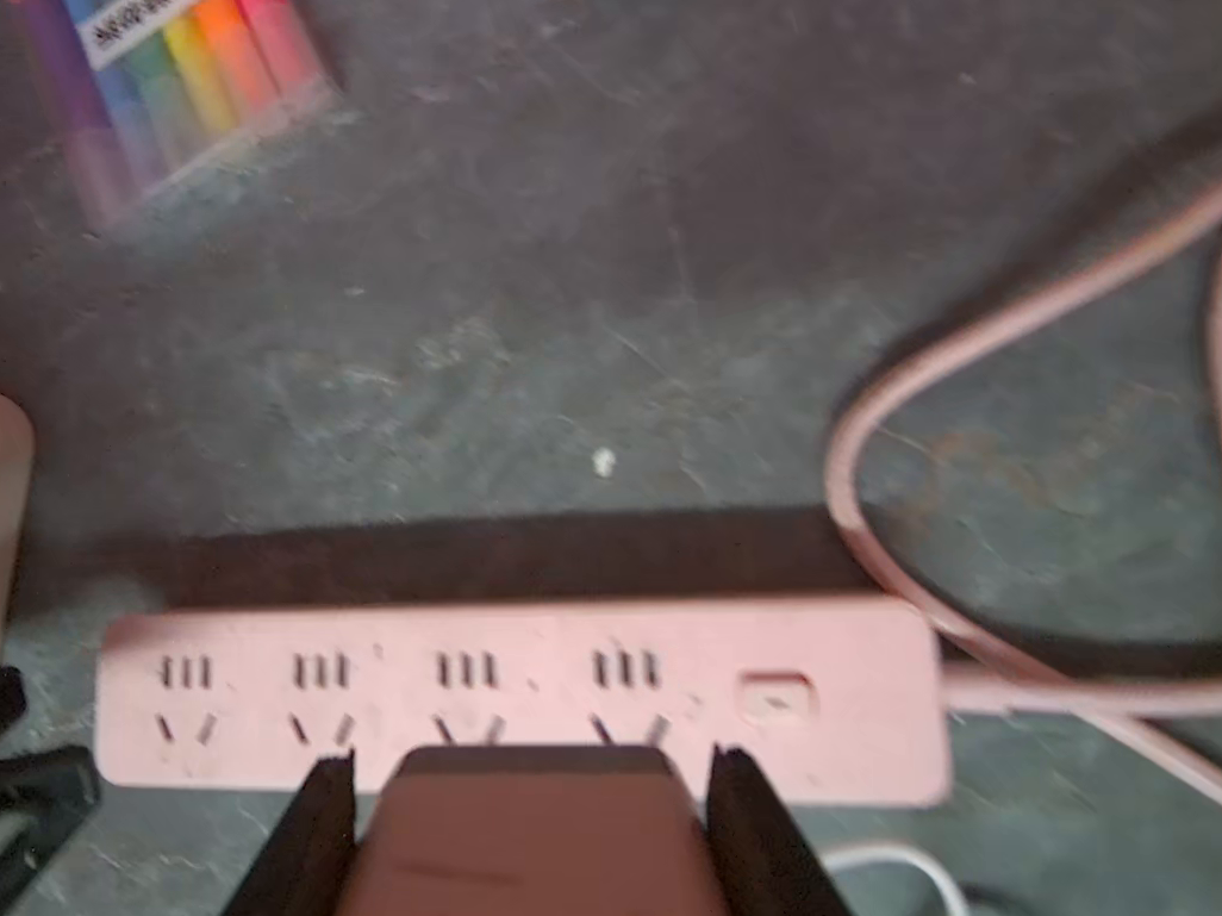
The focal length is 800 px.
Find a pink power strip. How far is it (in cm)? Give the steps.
Pixel: (235, 697)
Endpoints: (98, 699), (941, 699)
Size in the image = 941 - 98 = 843 px
Actual size: about 22.9 cm
Distance = focal length * actual size / size in the image = 800 * 22.9 / 843 = 21.7 cm
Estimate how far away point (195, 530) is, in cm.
26.9
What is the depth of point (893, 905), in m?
0.21
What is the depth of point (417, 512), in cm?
25.3
